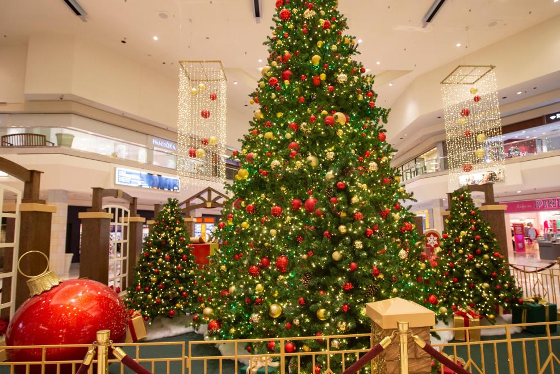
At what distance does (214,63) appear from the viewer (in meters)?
13.9

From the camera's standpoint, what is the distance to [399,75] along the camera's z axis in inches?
611

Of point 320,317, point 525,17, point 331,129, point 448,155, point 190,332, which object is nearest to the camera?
point 320,317

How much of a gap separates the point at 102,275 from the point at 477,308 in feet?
20.1

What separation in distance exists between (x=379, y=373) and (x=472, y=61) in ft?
50.0

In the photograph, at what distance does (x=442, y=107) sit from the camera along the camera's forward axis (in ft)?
47.3

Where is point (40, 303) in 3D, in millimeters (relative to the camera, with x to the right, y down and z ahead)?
(-2272, 1111, 3126)

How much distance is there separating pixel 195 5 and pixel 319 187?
31.1 ft

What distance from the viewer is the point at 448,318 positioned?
4.49m

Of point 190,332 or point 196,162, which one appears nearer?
point 190,332

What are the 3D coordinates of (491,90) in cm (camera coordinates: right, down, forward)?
(896, -409, 1282)

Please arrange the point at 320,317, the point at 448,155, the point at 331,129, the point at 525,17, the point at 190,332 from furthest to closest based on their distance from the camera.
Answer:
the point at 448,155, the point at 525,17, the point at 190,332, the point at 331,129, the point at 320,317

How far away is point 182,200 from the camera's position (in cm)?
1548

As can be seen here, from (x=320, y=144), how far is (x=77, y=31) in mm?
12889

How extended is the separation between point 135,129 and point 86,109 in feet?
7.48

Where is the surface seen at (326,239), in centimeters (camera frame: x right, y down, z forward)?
(42, 46, 274)

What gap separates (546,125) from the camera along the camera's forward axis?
13852mm

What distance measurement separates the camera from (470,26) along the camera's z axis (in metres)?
11.3

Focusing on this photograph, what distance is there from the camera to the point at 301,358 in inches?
113

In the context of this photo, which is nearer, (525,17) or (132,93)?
(525,17)

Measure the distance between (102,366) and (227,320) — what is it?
7.27ft

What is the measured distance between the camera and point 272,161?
370cm

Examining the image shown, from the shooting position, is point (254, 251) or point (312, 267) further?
point (254, 251)
